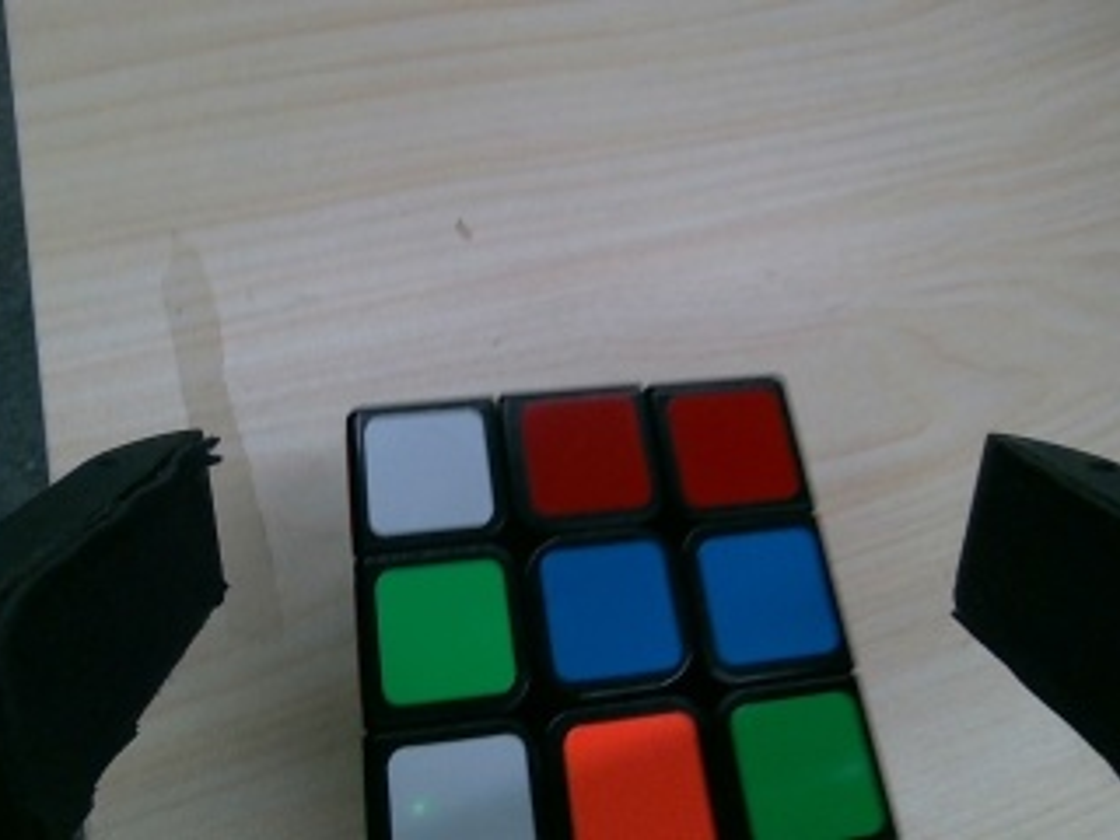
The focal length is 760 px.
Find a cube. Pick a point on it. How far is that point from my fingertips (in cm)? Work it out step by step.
Where the fingertips would meet: pixel (586, 470), depth ~ 11.4 cm
Cube: pixel (603, 614), depth ~ 8.7 cm
Ahead = object depth - fingertip depth = 8.7 - 11.4 = -2.7 cm
Right of the fingertips ~ 0.0 cm
Down from the fingertips ~ 1.5 cm
Distance = sqrt(ahead**2 + right**2 + down**2) = sqrt((-2.7)**2 + 0.0**2 + 1.5**2) = 3.1 cm
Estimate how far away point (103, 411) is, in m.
0.151
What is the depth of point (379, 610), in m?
0.085
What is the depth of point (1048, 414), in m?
0.165
